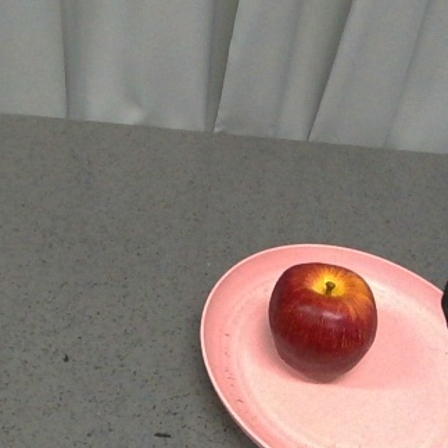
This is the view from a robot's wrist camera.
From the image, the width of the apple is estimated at 0.074 meters.
